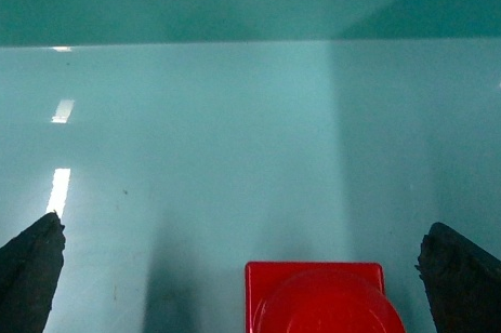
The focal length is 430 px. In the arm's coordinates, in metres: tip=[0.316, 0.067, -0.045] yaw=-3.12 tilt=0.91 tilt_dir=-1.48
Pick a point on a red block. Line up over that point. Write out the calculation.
Red block: at (326, 323)
Spot straight below the gripper: (244, 250)
Gap right in the image ≈ 0.016 m
Gap up in the image ≈ -0.019 m
Image right, in the arm's axes = (cos(yaw), sin(yaw)) = (cos(-3.12), sin(-3.12)) = (-1.000, -0.022)
Image up, in the arm's axes = (-sin(yaw), cos(yaw)) = (0.022, -1.000)
Move = gap right × image right + gap up × image up = 0.016 × (-1.000, -0.022) + (-0.019) × (0.022, -1.000) = (-0.016, 0.019) m
Goal = tip + move = (0.316, 0.067) + (-0.016, 0.019) = (0.300, 0.086) m
Distance to move = √((-0.016)² + 0.019²) = 0.025 m
Lined up before the move (within 0.02 m)? 0.025 ≥ 0.02, so no
